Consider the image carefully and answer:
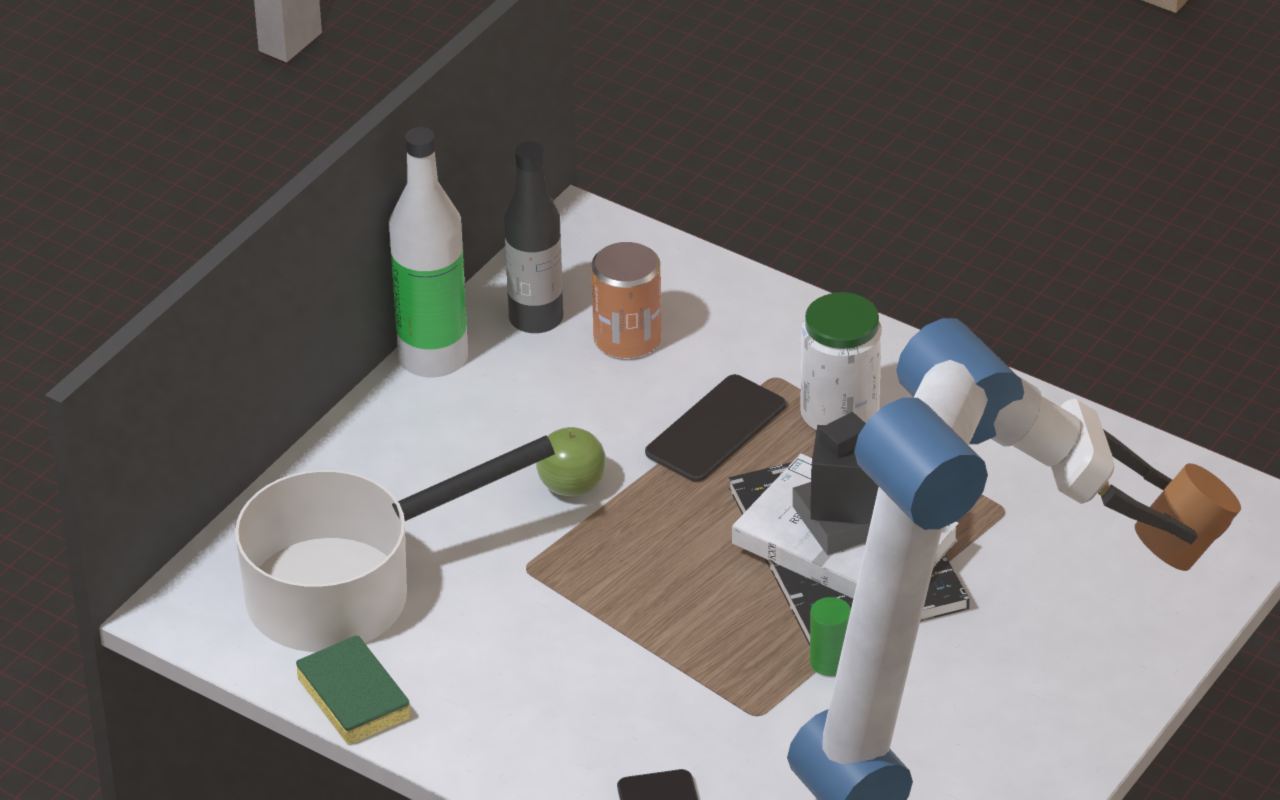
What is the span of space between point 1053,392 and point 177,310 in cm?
96.5

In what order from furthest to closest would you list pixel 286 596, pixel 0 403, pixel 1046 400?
pixel 0 403 → pixel 286 596 → pixel 1046 400

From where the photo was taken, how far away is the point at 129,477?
4280mm

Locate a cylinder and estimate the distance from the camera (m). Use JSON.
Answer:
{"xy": [827, 634], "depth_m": 4.230}

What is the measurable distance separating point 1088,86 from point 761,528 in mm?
2291

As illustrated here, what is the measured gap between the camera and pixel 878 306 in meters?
6.135

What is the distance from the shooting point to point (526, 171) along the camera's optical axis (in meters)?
4.533

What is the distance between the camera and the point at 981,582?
4368 mm

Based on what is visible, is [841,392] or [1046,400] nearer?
[1046,400]

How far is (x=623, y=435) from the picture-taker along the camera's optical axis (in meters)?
4.540

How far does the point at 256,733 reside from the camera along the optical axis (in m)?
4.705

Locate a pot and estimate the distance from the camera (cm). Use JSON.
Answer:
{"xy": [341, 549], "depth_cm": 441.0}

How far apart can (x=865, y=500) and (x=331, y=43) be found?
2495 millimetres

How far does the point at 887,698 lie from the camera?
385.8cm

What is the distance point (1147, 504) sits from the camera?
4.450 meters

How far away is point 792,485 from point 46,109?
239.5cm

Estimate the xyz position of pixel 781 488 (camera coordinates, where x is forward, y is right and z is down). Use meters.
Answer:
(4.414, 0.146, 0.091)

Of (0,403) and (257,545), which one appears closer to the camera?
(257,545)

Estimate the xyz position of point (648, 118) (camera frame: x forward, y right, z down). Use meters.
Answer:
(6.464, 0.013, -0.424)
